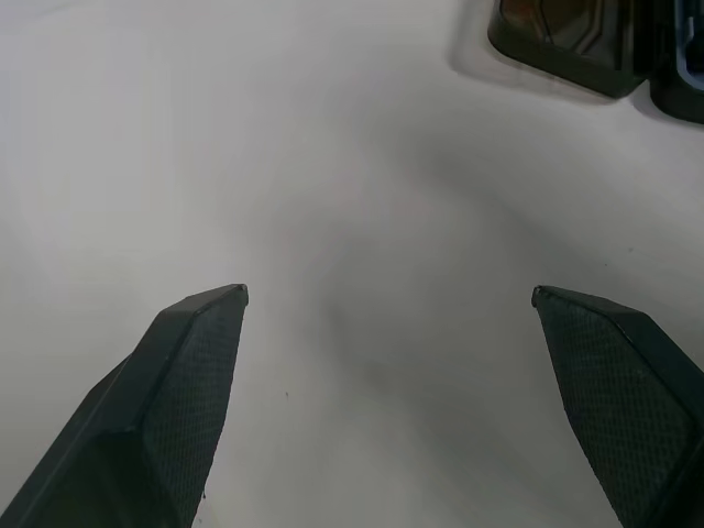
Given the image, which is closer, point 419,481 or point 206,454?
point 206,454

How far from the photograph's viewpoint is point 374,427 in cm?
13.0

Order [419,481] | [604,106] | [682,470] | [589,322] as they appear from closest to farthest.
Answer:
1. [682,470]
2. [589,322]
3. [419,481]
4. [604,106]

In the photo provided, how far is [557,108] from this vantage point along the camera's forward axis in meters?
0.201

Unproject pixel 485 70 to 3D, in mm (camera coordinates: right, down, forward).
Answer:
(65, -95, 210)

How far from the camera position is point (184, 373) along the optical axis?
6.6 centimetres

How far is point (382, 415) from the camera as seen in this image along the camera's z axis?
132 mm

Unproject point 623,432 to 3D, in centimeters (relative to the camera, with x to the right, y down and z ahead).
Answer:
(4.4, 2.7, 6.9)

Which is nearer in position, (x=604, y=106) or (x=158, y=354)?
(x=158, y=354)

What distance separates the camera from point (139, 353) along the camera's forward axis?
2.53 inches

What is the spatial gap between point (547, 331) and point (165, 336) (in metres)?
0.077

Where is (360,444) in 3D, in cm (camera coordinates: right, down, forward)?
(0.2, 5.2, 12.7)

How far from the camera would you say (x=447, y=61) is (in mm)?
212

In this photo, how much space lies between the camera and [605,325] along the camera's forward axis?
0.073 m

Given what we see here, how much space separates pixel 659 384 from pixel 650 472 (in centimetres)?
1.3

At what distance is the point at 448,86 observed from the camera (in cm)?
20.5

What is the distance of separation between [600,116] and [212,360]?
0.204 m

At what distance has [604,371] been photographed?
7.4 centimetres

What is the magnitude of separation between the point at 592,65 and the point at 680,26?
4.5 centimetres

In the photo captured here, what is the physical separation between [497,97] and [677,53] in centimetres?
8.4

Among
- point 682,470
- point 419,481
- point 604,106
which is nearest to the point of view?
point 682,470

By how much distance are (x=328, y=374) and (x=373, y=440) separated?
0.079ft
